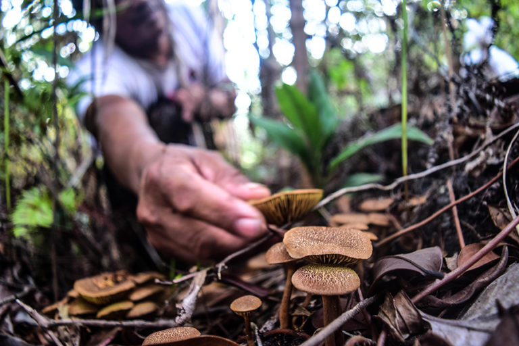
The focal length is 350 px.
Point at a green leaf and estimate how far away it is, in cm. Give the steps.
Location: (378, 139)
Opposite edges: (330, 162), (419, 130)
Apparent span = sqrt((419 - 330)^2 + (162 - 130)^2) = 95 px
Actual span ≈ 13.5 cm
Depth = focal length * actual span / apparent span = 350 * 13.5 / 95 = 49.7 cm
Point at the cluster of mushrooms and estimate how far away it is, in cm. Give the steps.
Location: (113, 296)
Opposite edges: (42, 311), (167, 290)
Apparent span = sqrt((167 - 42)^2 + (311 - 290)^2) = 127 px
Actual span ≈ 14.4 cm
Depth = focal length * actual span / apparent span = 350 * 14.4 / 127 = 39.7 cm
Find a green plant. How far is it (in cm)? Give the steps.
Location: (319, 129)
Opposite edges: (251, 115), (430, 144)
Apparent span = sqrt((430 - 251)^2 + (144 - 115)^2) = 181 px
Actual span ≈ 32.7 cm
Depth = focal length * actual span / apparent span = 350 * 32.7 / 181 = 63.2 cm
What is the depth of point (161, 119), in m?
0.776
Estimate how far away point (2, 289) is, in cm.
41.3
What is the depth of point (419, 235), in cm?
36.4
